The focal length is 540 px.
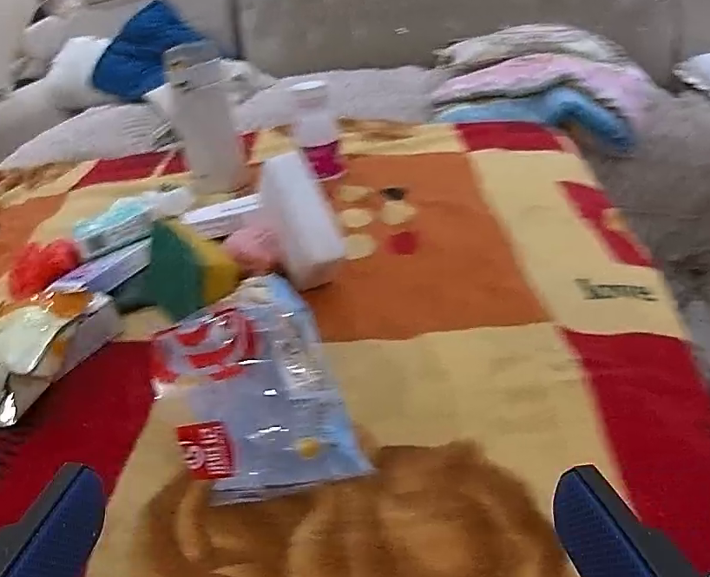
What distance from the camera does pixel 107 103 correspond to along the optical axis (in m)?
1.774

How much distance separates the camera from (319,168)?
0.568 meters

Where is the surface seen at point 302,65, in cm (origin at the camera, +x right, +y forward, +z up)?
(-16.9, 171.4, 76.3)

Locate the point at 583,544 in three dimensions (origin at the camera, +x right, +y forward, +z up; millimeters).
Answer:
(49, 95, -52)

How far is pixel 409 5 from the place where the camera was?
1525 mm

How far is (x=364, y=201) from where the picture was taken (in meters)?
0.513

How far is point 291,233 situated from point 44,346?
0.595 ft

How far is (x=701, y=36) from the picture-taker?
1395 millimetres

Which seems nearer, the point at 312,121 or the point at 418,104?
the point at 312,121

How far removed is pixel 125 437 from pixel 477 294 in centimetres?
24.6

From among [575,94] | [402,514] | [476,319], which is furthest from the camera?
[575,94]

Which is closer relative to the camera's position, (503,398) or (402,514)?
(402,514)

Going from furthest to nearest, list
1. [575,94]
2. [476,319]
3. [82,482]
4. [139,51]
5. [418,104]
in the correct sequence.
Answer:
[139,51] → [418,104] → [575,94] → [476,319] → [82,482]

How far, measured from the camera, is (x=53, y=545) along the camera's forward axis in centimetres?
8.1

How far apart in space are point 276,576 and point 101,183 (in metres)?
0.623

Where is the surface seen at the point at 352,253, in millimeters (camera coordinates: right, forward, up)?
(-2, 432, 28)

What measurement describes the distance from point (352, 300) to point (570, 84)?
2.920 ft

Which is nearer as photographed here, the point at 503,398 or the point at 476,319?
the point at 503,398

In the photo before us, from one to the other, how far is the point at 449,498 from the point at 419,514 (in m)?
0.016

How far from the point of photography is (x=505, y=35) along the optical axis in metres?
1.194

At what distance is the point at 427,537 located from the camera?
0.709ft

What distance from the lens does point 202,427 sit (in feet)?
0.743

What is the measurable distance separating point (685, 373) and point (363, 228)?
28.9 centimetres
